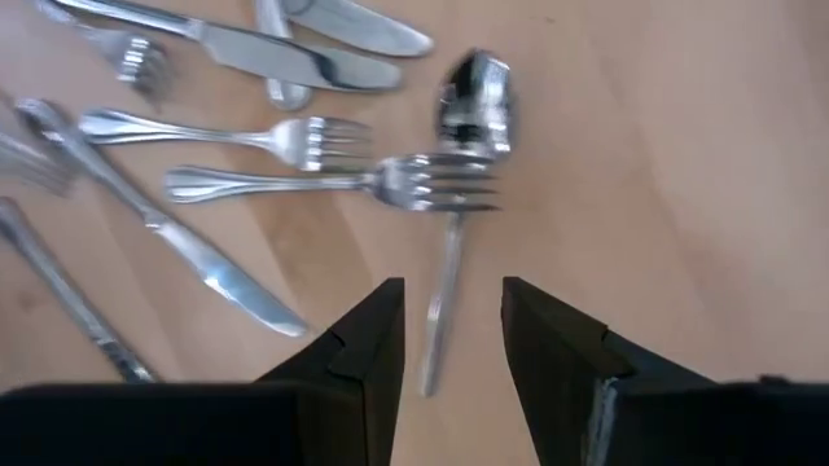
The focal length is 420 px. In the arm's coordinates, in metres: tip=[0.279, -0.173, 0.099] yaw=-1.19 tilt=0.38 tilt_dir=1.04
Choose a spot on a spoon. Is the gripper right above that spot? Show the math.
Spoon: pixel (473, 105)
Going straight down, the gripper lands at: (485, 256)
Offset right in the picture ≈ -0.004 m
Offset up in the picture ≈ 0.071 m
Picture right, in the arm's axes = (cos(yaw), sin(yaw)) = (cos(-1.19), sin(-1.19)) = (0.372, -0.928)
Picture up, in the arm's axes = (-sin(yaw), cos(yaw)) = (0.928, 0.372)
Move = offset right × picture right + offset up × picture up = -0.004 × (0.372, -0.928) + 0.071 × (0.928, 0.372) = (0.064, 0.030) m
Target = tip + move = (0.279, -0.173) + (0.064, 0.030) = (0.343, -0.143) m
Distance to move = √(0.064² + 0.030²) = 0.071 m
Lined up (within 0.02 m)? 0.071 ≥ 0.02, so no
